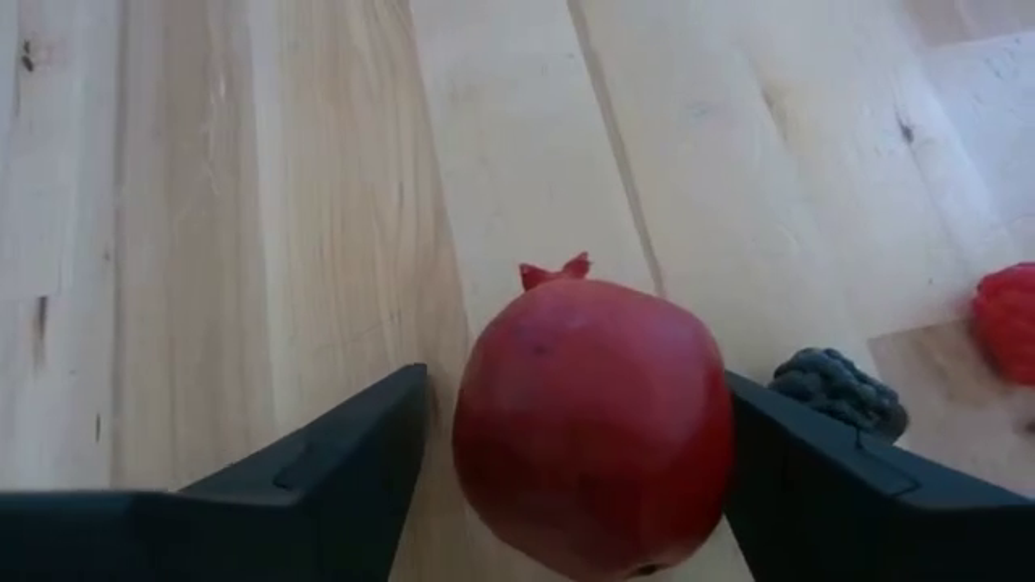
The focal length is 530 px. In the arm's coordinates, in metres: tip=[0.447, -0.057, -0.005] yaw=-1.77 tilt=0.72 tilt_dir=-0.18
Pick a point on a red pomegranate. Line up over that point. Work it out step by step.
Red pomegranate: pixel (591, 424)
Going straight down, the gripper lands at: (569, 387)
Error right in the picture ~ 0.000 m
Error up in the picture ~ -0.013 m
Picture right, in the arm's axes = (cos(yaw), sin(yaw)) = (cos(-1.77), sin(-1.77)) = (-0.198, -0.980)
Picture up, in the arm's axes = (-sin(yaw), cos(yaw)) = (0.980, -0.198)
Move = error right * picture right + error up * picture up = 0.000 * (-0.198, -0.980) + (-0.013) * (0.980, -0.198) = (-0.013, 0.003) m
Target = tip + move = (0.447, -0.057) + (-0.013, 0.003) = (0.434, -0.054) m
Distance to move = sqrt((-0.013)**2 + 0.003**2) = 0.013 m
Already lined up (within 0.02 m)? 0.013 < 0.02, so yes
